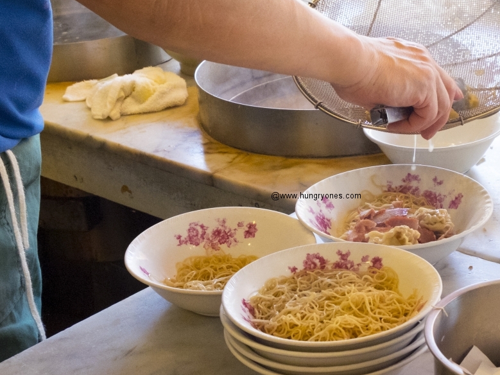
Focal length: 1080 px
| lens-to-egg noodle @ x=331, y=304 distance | 98.2 centimetres. |
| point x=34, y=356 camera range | 101.8 centimetres. |
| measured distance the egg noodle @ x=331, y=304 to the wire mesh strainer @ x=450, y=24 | 54.2 centimetres. |
